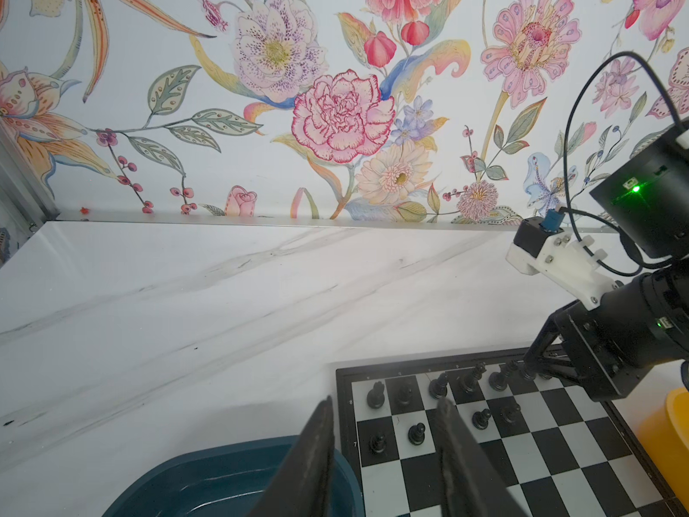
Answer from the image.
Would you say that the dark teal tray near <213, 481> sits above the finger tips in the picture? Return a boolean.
False

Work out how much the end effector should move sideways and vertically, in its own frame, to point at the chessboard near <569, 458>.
18.6 cm right and 21.6 cm down

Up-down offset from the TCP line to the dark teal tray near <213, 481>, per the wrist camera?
16.5 cm down

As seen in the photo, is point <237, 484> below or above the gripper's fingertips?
Below

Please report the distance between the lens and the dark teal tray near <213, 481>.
22.7 cm

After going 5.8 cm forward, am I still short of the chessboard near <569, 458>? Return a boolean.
True

